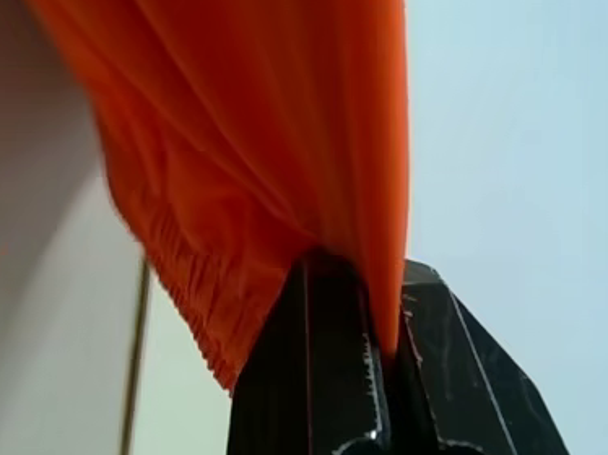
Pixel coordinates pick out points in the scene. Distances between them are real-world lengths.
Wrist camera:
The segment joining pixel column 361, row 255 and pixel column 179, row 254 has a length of 6cm.
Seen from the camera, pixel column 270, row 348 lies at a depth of 7cm.
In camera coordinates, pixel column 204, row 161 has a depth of 10cm.
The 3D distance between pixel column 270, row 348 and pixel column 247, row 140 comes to 3cm.
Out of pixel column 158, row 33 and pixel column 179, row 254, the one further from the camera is pixel column 179, row 254.
